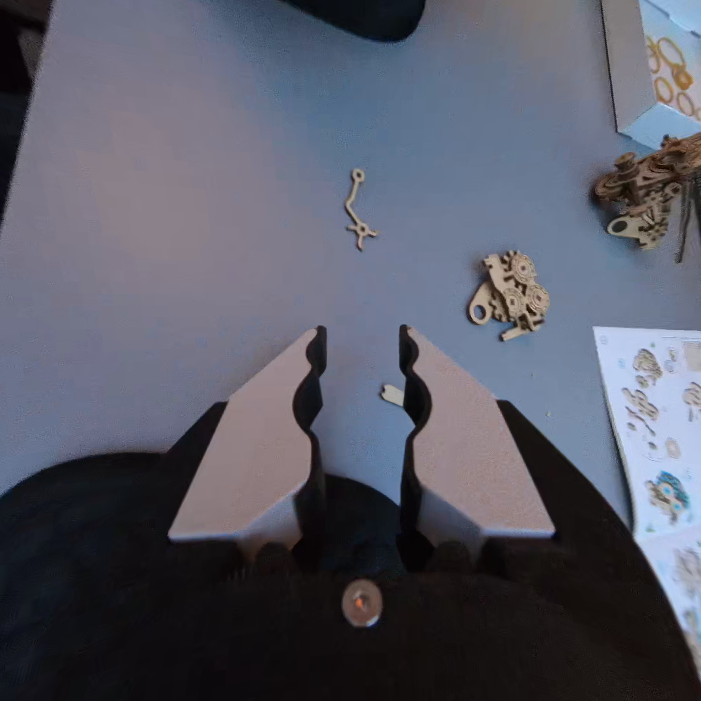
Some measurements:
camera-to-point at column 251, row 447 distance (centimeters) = 8.1
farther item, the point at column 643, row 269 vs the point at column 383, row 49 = point at column 643, row 269
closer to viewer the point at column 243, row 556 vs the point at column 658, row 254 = point at column 243, row 556
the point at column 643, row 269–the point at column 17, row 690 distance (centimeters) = 43.6
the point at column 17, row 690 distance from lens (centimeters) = 11.7
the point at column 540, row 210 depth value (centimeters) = 25.9
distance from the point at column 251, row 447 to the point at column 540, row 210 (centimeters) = 27.6
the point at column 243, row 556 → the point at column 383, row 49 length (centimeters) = 29.7
